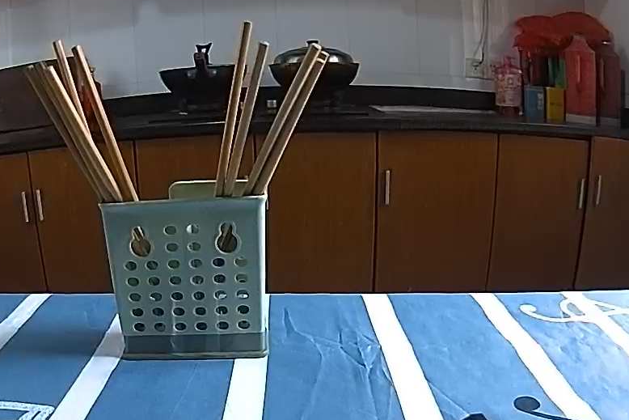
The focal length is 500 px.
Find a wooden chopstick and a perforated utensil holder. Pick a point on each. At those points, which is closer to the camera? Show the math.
Wooden chopstick: pixel (225, 157), depth ≈ 35.4 cm
Perforated utensil holder: pixel (185, 256), depth ≈ 39.3 cm
Comparison: 35.4 < 39.3
Closer: wooden chopstick
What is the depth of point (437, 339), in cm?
44.3
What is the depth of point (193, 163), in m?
1.50
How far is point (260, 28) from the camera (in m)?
1.84
